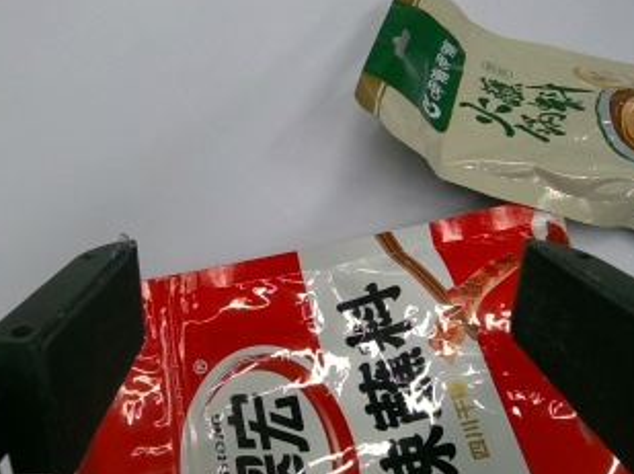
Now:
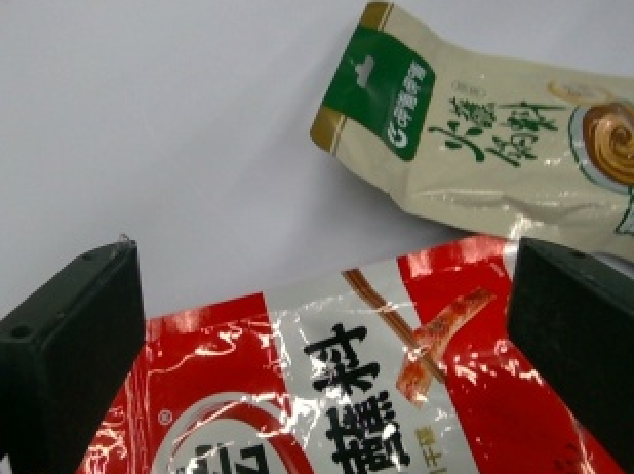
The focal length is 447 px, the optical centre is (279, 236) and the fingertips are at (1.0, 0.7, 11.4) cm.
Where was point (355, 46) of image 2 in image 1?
[393, 19]
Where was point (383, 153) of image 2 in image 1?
[419, 122]
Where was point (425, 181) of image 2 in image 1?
[458, 151]
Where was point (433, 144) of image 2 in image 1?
[465, 118]
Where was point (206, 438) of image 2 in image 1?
[241, 387]
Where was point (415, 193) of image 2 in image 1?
[449, 162]
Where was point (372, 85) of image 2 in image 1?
[408, 57]
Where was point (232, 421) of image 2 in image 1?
[267, 373]
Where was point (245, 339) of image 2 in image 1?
[279, 295]
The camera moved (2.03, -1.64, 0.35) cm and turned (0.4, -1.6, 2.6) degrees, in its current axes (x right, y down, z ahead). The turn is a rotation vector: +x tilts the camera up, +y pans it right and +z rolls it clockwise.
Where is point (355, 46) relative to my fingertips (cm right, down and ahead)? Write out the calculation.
In image 1: (393, 19)
Lens distortion: small
Without the rotation = (393, 19) rotated by (-0.4, 1.6, -2.6) degrees = (396, 16)
Disparity in x = 396 - 355 = 41 px
Pixels from centre = 396 - 279 = 117 px
Depth = (focal length * move right - pixels from centre * move ahead) / disparity = (447 * 2.03 - 117 * 0.35) / 41 = (907.41 - 40.95) / 41 = 866.46 / 41 = 21.1 cm
Right of the camera = (x - centre x) * depth / focal length = (355 - 279) * 21.1 / 447 = 3.6 cm
Down from the camera = (y - centre y) * depth / focal length = (46 - 236) * 21.1 / 447 = -9.0 cm
Offset = (right, down, depth) - fingertips = (3.6, -9.0, 21.1) - (1.0, 0.7, 11.4) = (2.6, -9.7, 9.7) cm
Would the fingertips close on that exact spot? no
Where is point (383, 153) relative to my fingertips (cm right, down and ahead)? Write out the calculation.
In image 1: (419, 122)
Lens distortion: small
Without the rotation = (419, 122) rotated by (-0.4, 1.6, -2.6) degrees = (427, 118)
Disparity in x = 427 - 383 = 44 px
Pixels from centre = 427 - 279 = 148 px
Depth = (focal length * move right - pixels from centre * move ahead) / disparity = (447 * 2.03 - 148 * 0.35) / 44 = (907.41 - 51.8) / 44 = 855.61 / 44 = 19.4 cm
Right of the camera = (x - centre x) * depth / focal length = (383 - 279) * 19.4 / 447 = 4.5 cm
Down from the camera = (y - centre y) * depth / focal length = (153 - 236) * 19.4 / 447 = -3.6 cm
Offset = (right, down, depth) - fingertips = (4.5, -3.6, 19.4) - (1.0, 0.7, 11.4) = (3.5, -4.3, 8.0) cm
Would the fingertips close on that exact spot? no
